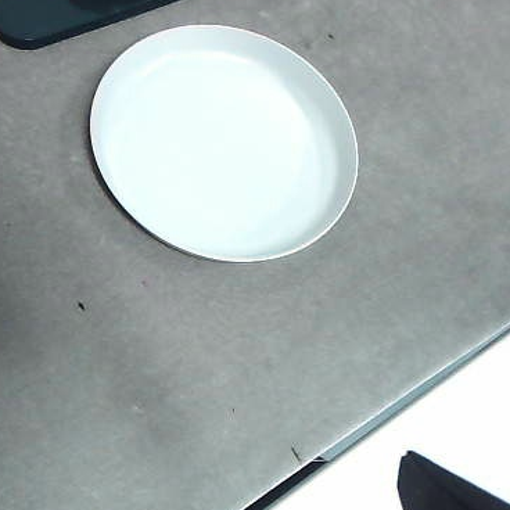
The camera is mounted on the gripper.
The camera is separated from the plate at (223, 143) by 44 cm.
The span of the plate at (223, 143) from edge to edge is 19 cm.
